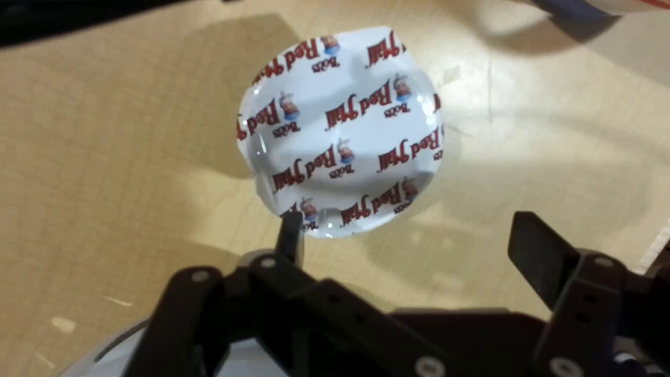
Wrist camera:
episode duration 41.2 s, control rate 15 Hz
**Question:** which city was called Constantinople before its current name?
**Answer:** Istanbul

**Question:** Out of the point at (340, 131) and point (365, 262), which is closer in?
**Answer:** the point at (340, 131)

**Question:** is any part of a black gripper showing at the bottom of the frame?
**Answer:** Yes, black gripper parts show along the bottom.

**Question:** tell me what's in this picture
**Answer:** A shiny round white lid printed all over with Bob's Red Mill logos sits on a light wood-look surface, with dark gripper parts in the foreground.

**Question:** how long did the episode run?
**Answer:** 41.2 s

**Question:** Length of the straight line joining the point at (340, 131) and point (565, 313), in centimetres?
**Answer:** 11.6 centimetres

**Question:** How far does the camera sit from the light tan table at (131, 131), in centimetres?
**Answer:** 24.1 centimetres

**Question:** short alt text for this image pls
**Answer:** Round Bob's Red Mill lid on a table

